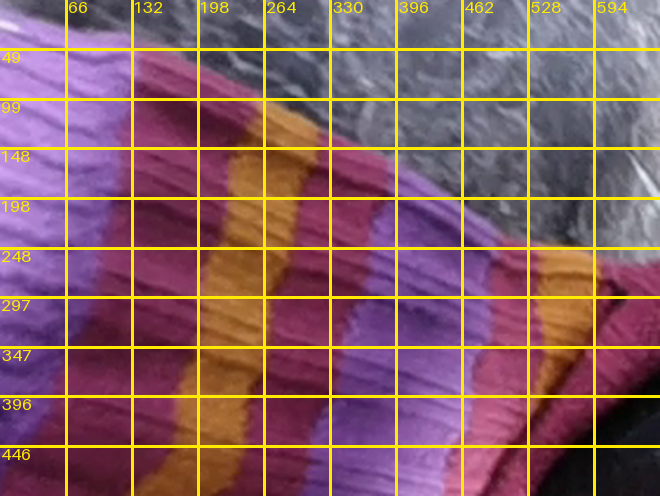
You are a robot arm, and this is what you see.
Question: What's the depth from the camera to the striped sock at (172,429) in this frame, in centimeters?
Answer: 8.8

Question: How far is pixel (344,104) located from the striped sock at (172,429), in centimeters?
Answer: 5.0

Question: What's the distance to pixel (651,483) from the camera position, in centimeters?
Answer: 9.2

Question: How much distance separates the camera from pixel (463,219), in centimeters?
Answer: 10.9

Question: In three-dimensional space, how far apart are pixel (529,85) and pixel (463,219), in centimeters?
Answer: 3.5

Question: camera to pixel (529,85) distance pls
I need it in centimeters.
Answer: 13.1

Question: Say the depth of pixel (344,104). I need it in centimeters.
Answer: 11.2

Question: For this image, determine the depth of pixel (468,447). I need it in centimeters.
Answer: 10.5

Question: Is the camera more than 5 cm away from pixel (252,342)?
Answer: yes

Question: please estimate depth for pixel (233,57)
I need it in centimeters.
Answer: 10.4

